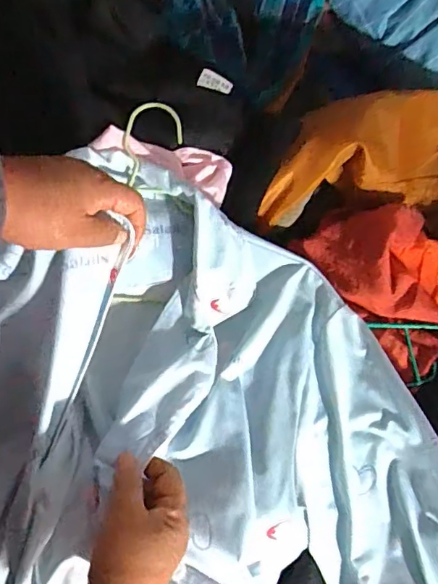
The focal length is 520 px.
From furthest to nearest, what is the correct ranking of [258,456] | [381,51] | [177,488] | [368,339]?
[381,51], [368,339], [258,456], [177,488]

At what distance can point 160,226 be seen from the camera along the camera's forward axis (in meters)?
0.528

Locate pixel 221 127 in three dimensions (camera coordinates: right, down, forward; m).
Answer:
(0.003, -0.177, 0.563)

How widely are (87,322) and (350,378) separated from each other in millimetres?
258

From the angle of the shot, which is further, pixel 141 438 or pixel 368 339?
pixel 368 339

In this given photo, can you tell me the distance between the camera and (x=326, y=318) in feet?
1.708

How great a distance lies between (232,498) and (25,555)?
0.178m

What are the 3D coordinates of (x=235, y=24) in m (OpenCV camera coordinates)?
(0.021, -0.331, 0.650)

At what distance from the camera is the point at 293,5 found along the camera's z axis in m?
0.633

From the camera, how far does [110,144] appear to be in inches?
20.50

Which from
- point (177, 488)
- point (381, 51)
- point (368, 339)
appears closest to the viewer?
point (177, 488)

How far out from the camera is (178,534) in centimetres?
39.3

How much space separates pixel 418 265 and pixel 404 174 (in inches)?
3.88

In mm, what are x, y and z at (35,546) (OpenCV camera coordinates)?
(-154, 213, 439)

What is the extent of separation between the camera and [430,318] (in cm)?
52.8

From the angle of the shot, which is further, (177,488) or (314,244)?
(314,244)

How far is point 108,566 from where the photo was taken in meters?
0.364

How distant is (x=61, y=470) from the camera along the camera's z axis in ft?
1.493

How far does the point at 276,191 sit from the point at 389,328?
0.614ft

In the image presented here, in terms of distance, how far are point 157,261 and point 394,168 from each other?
0.871 feet

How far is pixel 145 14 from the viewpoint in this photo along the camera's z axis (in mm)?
606

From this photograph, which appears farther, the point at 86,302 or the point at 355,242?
the point at 355,242

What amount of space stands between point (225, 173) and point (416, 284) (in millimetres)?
232
